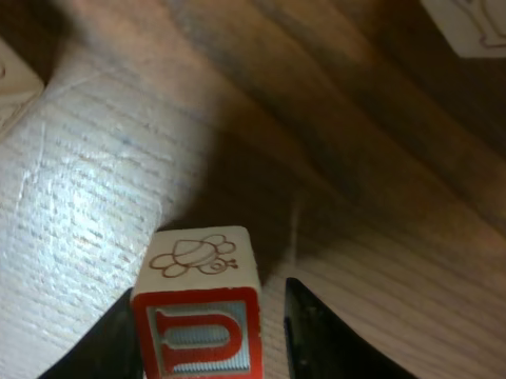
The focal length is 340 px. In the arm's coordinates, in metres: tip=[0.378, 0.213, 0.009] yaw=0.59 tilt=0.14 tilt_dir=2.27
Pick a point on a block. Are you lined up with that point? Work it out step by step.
Block: pixel (197, 291)
Spot straight below the gripper: (203, 313)
Gap right in the picture: about -0.001 m
Gap up in the picture: about 0.016 m
Picture right, in the arm's axes = (cos(yaw), sin(yaw)) = (cos(0.59), sin(0.59)) = (0.831, 0.556)
Picture up, in the arm's axes = (-sin(yaw), cos(yaw)) = (-0.556, 0.831)
Move = gap right * picture right + gap up * picture up = -0.001 * (0.831, 0.556) + 0.016 * (-0.556, 0.831) = (-0.010, 0.013) m
Target = tip + move = (0.378, 0.213) + (-0.010, 0.013) = (0.368, 0.226) m
Length of the move = sqrt((-0.010)^2 + 0.013^2) = 0.016 m
Lined up (within 0.02 m)? 0.016 < 0.02, so yes
